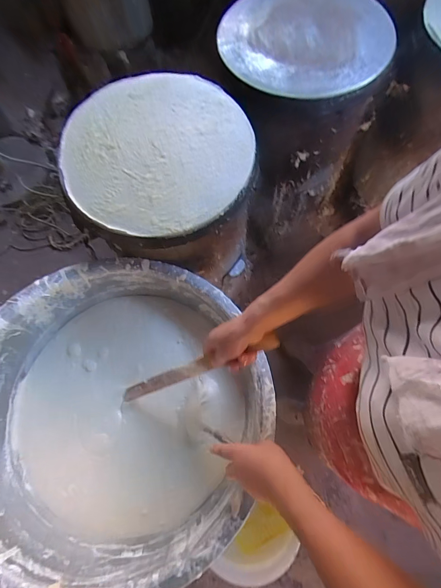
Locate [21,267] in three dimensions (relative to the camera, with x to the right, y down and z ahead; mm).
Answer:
(-885, -119, 1378)

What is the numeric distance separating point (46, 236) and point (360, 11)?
4.636ft

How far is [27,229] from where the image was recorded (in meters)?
1.45

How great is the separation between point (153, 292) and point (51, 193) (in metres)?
1.16

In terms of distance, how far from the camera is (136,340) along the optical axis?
2.194 ft

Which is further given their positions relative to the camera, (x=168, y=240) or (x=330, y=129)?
(x=330, y=129)

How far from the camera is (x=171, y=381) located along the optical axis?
56.5cm

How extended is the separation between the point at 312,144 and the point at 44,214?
1281mm

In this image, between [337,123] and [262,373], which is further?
[337,123]

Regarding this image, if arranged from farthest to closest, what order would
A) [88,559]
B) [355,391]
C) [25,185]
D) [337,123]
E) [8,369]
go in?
1. [25,185]
2. [337,123]
3. [8,369]
4. [88,559]
5. [355,391]

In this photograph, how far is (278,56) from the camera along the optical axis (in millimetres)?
644

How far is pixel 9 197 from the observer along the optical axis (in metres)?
1.46

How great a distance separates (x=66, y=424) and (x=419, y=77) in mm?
1088

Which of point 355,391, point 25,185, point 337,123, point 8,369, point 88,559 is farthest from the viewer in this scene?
point 25,185

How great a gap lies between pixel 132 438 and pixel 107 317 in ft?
0.85

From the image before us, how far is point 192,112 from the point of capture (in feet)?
1.99

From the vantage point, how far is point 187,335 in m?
0.67

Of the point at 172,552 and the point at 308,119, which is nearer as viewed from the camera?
the point at 172,552

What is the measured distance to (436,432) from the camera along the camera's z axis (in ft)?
0.57

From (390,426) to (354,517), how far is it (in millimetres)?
1104

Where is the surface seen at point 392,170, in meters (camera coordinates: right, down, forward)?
(0.511, -0.365, 0.919)

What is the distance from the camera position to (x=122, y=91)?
24.24 inches

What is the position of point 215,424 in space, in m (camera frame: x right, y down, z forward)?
(-0.011, 0.254, 0.605)
